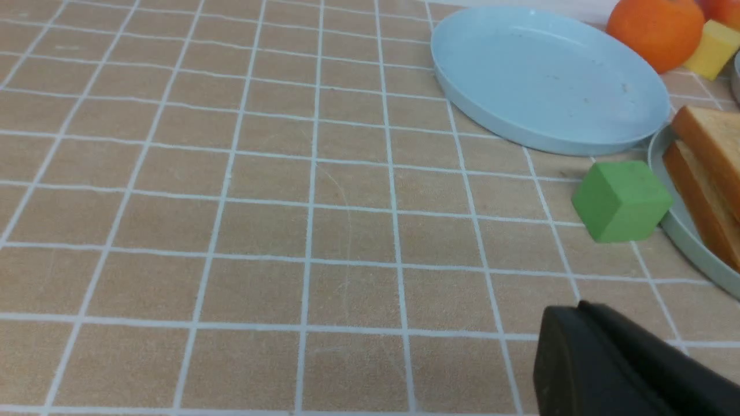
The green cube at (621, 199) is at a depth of 0.287 m.
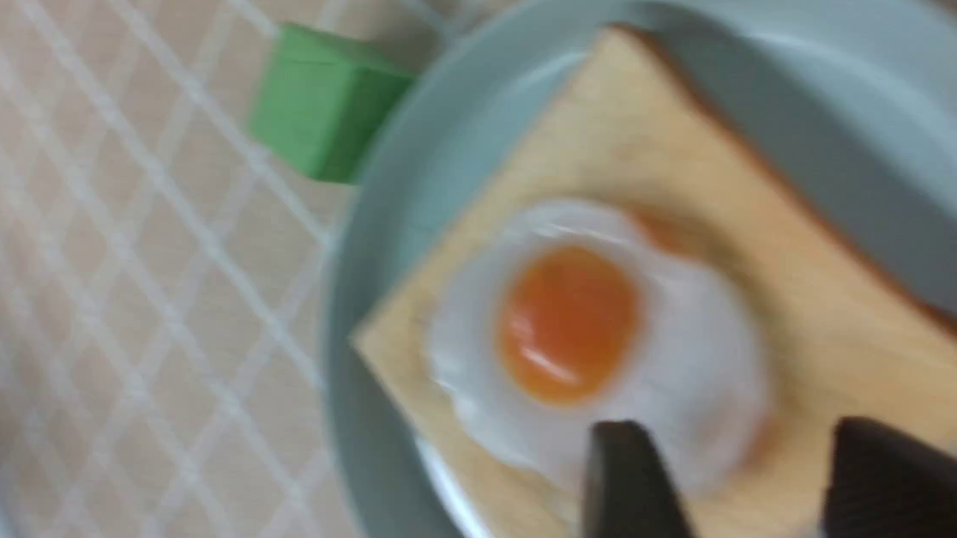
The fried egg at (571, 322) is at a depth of 0.181 m.
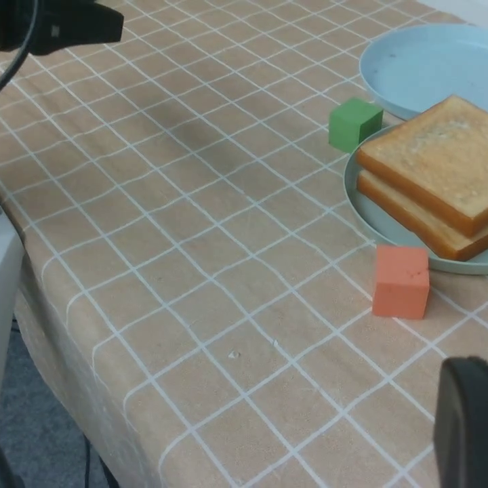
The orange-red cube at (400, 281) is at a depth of 0.404 m.
